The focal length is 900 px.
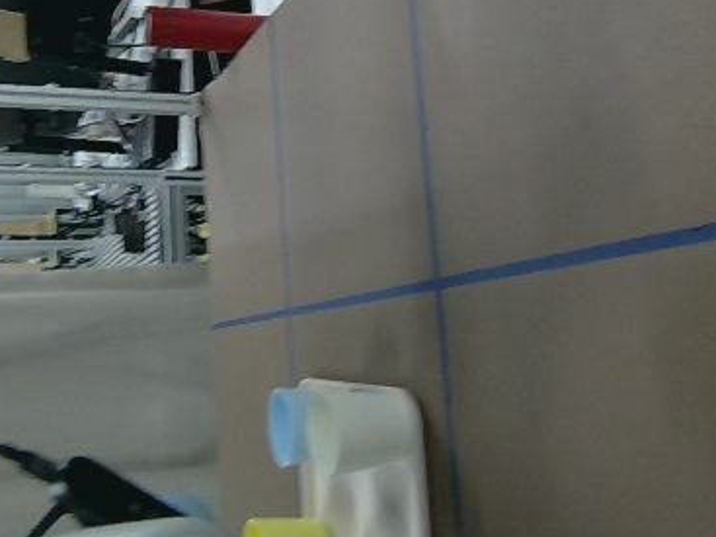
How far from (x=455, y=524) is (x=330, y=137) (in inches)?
17.44

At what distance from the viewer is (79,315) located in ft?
6.553

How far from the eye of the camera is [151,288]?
2061 mm

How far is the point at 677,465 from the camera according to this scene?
20.96 inches

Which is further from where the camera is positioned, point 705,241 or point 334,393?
point 334,393

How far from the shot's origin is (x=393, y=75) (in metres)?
0.856

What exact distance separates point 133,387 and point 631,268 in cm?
164.2

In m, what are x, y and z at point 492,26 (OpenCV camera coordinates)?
(0.104, -0.187, 0.690)

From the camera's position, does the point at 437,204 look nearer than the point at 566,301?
No

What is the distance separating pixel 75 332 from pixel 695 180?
1.705 meters

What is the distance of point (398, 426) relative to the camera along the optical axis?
84.7cm

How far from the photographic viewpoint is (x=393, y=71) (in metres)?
0.856

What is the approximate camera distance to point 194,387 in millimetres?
2089

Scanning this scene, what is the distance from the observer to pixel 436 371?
0.801 m

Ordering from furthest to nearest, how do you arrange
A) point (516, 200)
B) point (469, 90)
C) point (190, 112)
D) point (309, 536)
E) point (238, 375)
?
point (190, 112), point (238, 375), point (309, 536), point (469, 90), point (516, 200)

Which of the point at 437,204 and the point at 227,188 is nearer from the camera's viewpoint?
the point at 437,204

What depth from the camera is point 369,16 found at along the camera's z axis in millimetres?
899

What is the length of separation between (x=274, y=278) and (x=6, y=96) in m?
0.575

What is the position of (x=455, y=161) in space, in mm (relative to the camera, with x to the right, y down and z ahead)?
(82, -90, 753)

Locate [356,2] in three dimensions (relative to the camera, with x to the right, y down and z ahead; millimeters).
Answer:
(-2, -279, 929)

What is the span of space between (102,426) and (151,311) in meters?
0.271

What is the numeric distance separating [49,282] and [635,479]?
1.659 metres

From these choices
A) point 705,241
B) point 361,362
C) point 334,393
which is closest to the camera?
point 705,241
